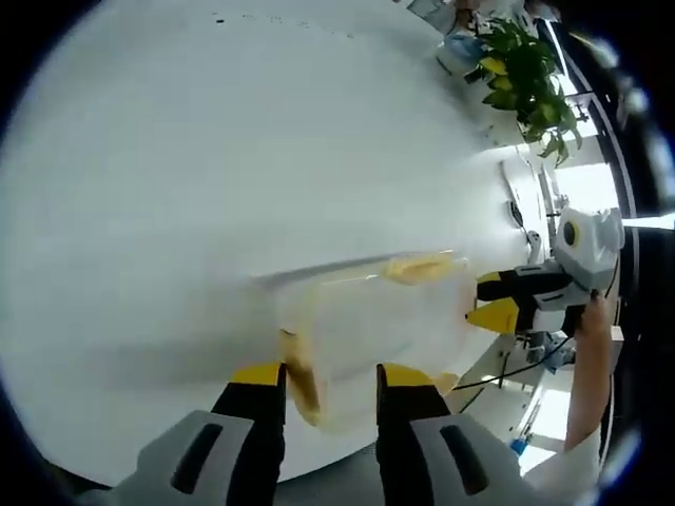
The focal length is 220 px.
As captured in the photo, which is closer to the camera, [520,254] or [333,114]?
[333,114]

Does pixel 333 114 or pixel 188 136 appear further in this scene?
pixel 333 114

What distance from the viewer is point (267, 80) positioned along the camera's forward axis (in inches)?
6.56

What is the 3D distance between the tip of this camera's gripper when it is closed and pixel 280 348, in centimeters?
6.6

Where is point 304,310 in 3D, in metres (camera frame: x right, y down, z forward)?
(-0.026, 0.041, 0.182)

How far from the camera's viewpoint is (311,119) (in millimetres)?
190

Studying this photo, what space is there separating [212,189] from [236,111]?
3.17 inches

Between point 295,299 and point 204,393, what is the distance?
11.6cm

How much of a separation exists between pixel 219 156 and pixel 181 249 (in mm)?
80

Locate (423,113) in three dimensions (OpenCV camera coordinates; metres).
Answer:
(0.144, -0.240, 0.285)

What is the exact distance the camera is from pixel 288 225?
0.584 feet

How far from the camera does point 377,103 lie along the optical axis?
235 mm

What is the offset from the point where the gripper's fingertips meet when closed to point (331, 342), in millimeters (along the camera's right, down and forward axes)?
(-1, 23, 68)

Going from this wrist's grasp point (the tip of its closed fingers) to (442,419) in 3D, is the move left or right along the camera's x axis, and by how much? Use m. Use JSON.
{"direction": "right", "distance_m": 0.041}

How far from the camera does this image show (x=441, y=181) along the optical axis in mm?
287

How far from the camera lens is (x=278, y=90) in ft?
0.57

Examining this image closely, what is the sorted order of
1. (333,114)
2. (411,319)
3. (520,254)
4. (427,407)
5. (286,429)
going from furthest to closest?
(520,254) > (411,319) > (333,114) > (286,429) > (427,407)

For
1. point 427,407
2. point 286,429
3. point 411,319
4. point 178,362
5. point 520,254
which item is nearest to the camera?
point 427,407

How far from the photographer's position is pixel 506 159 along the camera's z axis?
0.51 metres

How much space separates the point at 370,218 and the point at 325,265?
68 millimetres

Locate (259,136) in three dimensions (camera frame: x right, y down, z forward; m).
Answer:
(-0.066, -0.109, 0.166)

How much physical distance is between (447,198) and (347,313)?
227 mm

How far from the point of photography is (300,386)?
105 millimetres

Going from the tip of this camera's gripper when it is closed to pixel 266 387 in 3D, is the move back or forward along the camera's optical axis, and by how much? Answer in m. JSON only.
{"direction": "back", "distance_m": 0.045}

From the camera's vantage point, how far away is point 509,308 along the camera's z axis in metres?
0.14

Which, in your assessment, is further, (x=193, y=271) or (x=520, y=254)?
(x=520, y=254)

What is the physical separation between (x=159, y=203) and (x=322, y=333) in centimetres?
17.4
